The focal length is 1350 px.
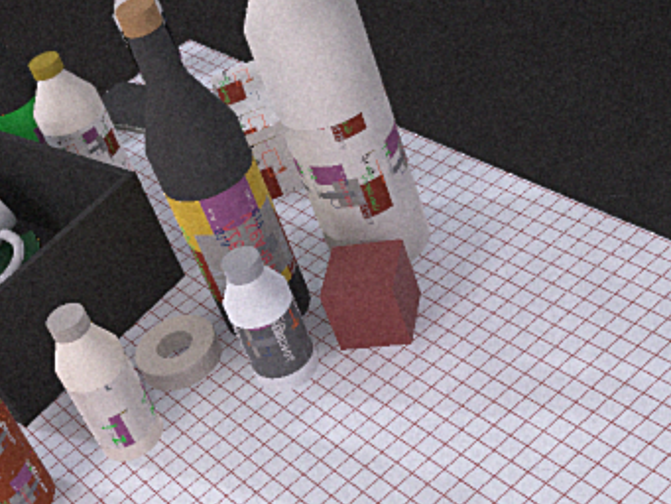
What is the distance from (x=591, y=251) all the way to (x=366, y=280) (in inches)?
7.25

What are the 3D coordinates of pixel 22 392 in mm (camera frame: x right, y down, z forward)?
(-259, 116, 1109)

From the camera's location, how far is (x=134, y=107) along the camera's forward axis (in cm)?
146.1

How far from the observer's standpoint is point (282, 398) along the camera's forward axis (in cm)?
105.7

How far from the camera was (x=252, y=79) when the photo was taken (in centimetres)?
129.0

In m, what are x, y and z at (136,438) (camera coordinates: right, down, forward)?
(-0.154, 0.144, 1.044)

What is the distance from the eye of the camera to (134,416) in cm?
103.5

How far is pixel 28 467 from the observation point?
1009mm

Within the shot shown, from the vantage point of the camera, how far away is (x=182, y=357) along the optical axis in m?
1.101

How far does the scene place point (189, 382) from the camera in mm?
1098

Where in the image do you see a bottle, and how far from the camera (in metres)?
(203, 162), 1.007 metres

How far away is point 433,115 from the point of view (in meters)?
2.872

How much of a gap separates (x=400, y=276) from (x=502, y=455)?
0.569ft
